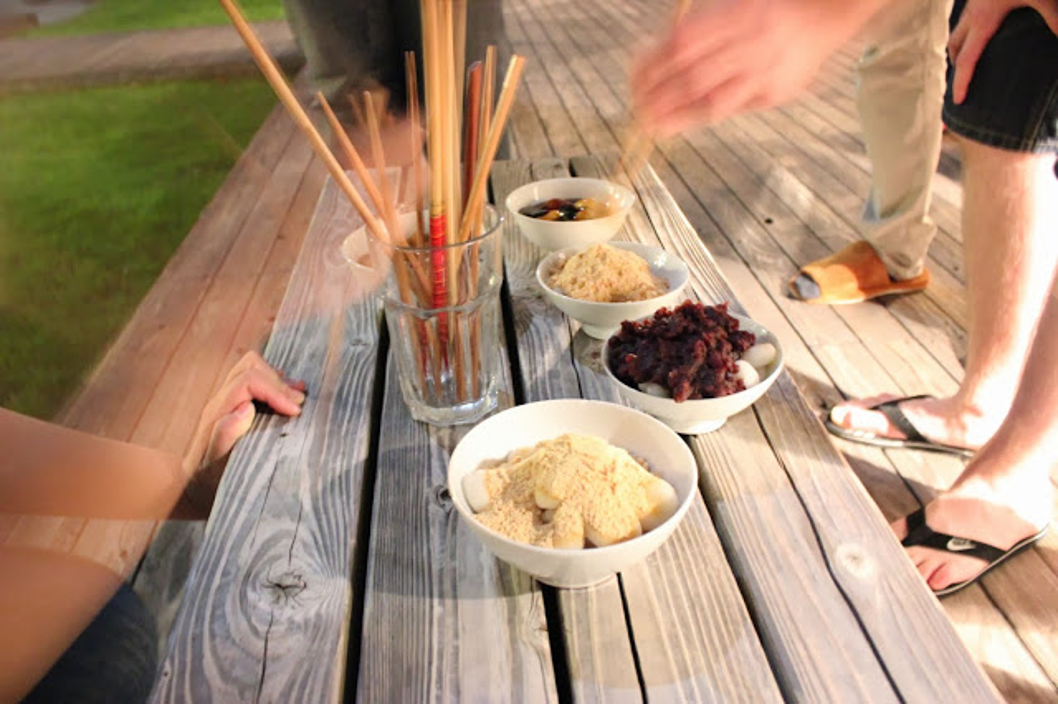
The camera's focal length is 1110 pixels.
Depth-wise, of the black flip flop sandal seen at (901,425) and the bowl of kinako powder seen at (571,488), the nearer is the bowl of kinako powder.
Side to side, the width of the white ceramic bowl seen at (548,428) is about 16 centimeters.
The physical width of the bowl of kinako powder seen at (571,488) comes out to 15 centimeters.
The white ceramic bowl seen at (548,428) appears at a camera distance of 72 centimeters.
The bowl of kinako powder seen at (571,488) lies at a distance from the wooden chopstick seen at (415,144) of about 23 centimeters.
